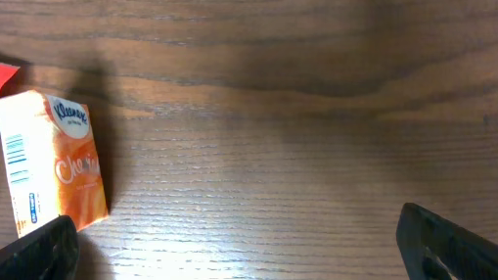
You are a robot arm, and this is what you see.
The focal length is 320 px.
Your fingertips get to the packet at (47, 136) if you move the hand 9.0 centimetres left, 0.0 centimetres up and 6.5 centimetres forward.
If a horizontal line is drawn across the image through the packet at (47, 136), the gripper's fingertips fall below it.
